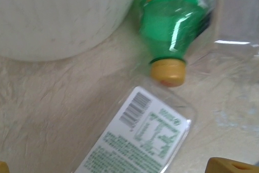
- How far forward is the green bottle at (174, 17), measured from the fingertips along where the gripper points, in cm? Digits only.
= 10.9
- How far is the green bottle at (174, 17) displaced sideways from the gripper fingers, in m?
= right by 0.058
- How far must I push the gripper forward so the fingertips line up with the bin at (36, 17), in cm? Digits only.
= 5.8
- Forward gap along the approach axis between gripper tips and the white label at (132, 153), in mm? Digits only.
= 47
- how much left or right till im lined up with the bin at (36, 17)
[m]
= left by 0.042
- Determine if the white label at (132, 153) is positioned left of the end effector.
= No
